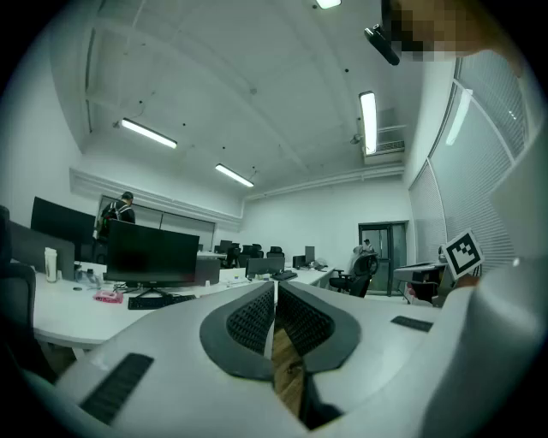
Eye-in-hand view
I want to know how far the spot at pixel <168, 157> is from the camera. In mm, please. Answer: That's 2847 mm.
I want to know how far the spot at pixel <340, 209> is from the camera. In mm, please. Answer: That's 3043 mm.
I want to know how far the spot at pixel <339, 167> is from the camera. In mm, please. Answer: That's 3134 mm.
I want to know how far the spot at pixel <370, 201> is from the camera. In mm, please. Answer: That's 2669 mm.
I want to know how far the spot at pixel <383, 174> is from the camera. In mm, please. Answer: That's 2245 mm.
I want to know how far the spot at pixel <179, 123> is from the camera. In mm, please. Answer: That's 1987 mm.
